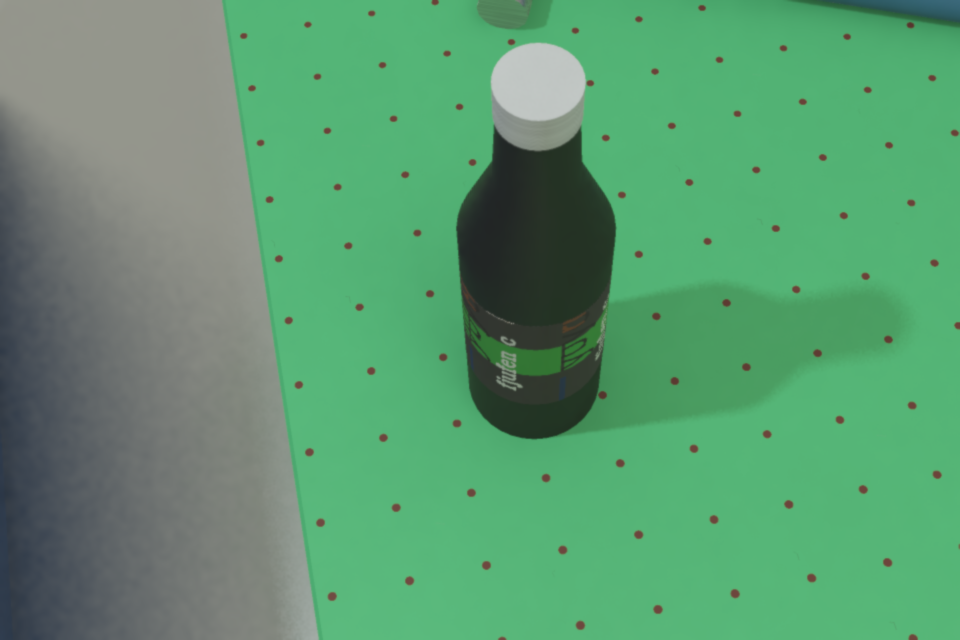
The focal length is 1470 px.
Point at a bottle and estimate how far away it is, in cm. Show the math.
Pixel: (535, 253)
Edges: (457, 241), (614, 241)
Size in pixels = 614 - 457 = 157 px
Actual size ~ 5.8 cm
Distance from the camera = focal length * actual size / size in pixels = 1470 * 5.8 / 157 = 54.3 cm
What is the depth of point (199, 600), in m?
1.27
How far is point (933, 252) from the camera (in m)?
0.70
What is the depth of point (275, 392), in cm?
135.7
